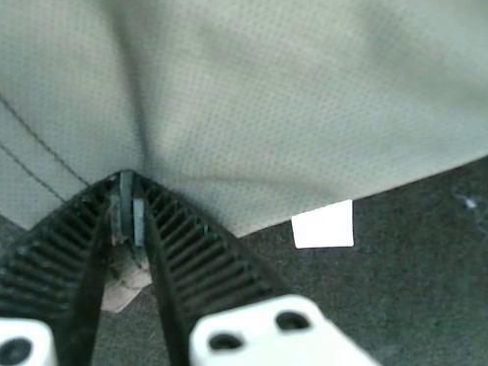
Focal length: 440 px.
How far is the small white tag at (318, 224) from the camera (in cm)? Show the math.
Actual size ≈ 1.7 cm
Edges: (292, 225), (352, 223)
Size in pixels = sqrt((352 - 292)^2 + (225 - 223)^2) = 60 px
Distance from the camera = focal length * actual size / size in pixels = 440 * 1.7 / 60 = 12.5 cm
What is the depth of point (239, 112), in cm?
12.7
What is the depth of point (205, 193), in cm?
13.4
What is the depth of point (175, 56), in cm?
10.9
